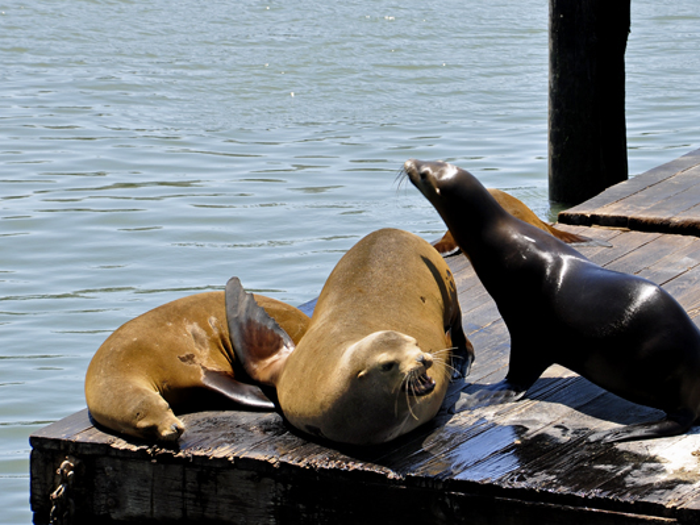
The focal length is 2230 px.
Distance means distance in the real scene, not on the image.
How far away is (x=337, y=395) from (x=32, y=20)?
2985cm

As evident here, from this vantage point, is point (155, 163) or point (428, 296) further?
point (155, 163)

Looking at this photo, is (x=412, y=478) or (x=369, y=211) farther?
(x=369, y=211)

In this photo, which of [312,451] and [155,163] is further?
[155,163]

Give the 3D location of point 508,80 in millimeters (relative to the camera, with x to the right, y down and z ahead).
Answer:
(2223, -2546, 31241)

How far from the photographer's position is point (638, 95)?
29.6m

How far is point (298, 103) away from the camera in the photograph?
27862 mm

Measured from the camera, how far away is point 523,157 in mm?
22696

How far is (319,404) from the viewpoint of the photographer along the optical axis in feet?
23.5

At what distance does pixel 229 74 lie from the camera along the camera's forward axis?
101ft

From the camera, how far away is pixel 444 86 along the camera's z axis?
30.7 meters

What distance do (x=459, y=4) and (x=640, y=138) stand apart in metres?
18.6

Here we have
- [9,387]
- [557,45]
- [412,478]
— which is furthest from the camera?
[557,45]

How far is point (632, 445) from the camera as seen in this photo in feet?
22.9

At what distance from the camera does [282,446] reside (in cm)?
738

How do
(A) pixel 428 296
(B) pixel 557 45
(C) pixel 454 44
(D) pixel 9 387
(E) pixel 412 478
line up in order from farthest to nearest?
(C) pixel 454 44, (B) pixel 557 45, (D) pixel 9 387, (A) pixel 428 296, (E) pixel 412 478

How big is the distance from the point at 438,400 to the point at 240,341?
98 cm

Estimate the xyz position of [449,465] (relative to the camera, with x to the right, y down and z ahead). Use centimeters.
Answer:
(31, 63, 692)

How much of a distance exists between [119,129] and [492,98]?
6194 millimetres

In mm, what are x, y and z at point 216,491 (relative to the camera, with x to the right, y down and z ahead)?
(-445, 763, 7432)

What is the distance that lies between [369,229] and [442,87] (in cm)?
1277

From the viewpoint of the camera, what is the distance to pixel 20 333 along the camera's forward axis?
13657 millimetres

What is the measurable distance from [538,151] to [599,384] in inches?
625
